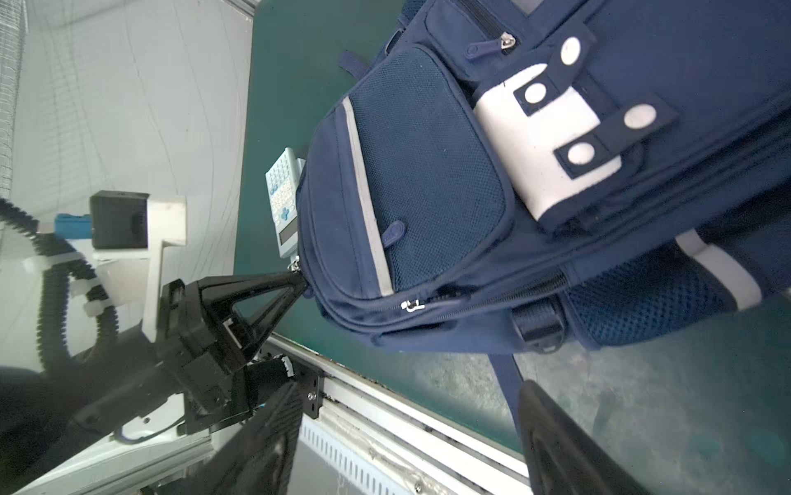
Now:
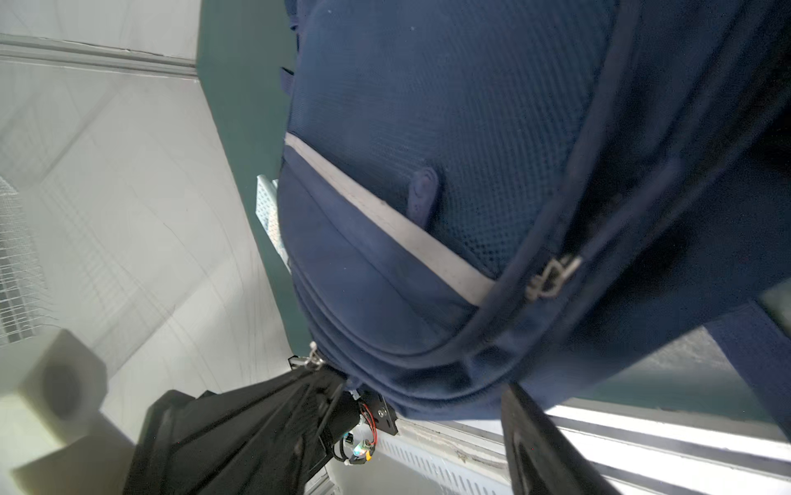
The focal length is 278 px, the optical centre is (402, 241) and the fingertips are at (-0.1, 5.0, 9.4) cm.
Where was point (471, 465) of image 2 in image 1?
[378, 464]
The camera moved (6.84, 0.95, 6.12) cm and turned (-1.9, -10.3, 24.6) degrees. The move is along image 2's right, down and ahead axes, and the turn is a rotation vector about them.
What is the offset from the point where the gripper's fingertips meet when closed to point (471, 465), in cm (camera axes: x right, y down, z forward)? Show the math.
Match in image 1: (378, 464)
Lens distortion: small, but non-square pixels can throw off triangulation
Estimated depth ~ 29.0 cm
Right of the camera ~ 7.3 cm
Down from the camera ~ 22.0 cm
From the fingertips = (right, down, depth) - fingertips = (7.3, 22.0, 29.0) - (-0.1, 5.0, 9.4) = (7.4, 17.0, 19.6) cm
If I closed now, would that point be between the fingertips? no
